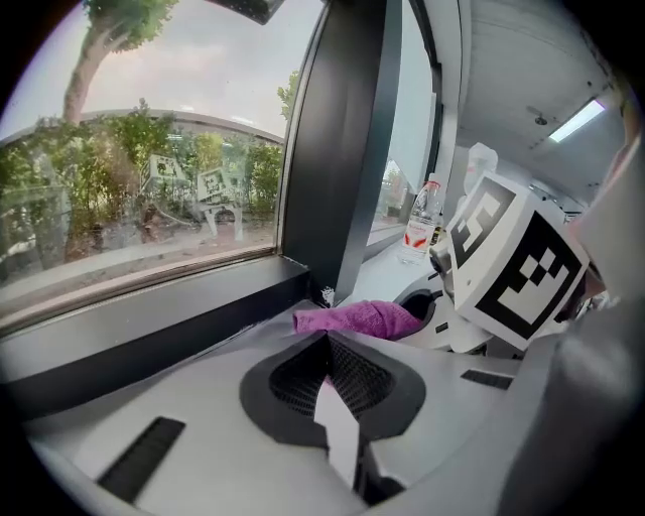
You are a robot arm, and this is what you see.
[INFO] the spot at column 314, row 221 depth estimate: 19.3 cm
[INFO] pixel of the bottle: column 420, row 218
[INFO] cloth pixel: column 358, row 320
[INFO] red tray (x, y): No red tray in this image
